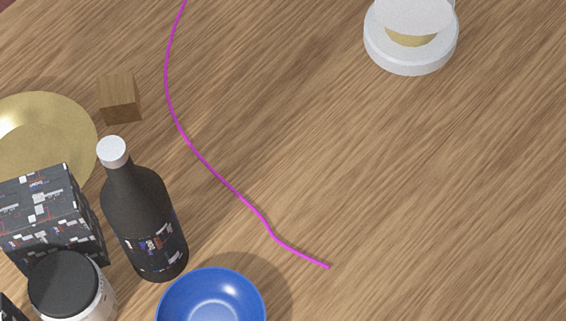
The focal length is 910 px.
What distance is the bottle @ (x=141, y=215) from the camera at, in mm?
999 millimeters
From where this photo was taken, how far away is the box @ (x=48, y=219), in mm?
1028 millimeters
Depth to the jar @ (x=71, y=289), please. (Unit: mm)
1060 millimeters
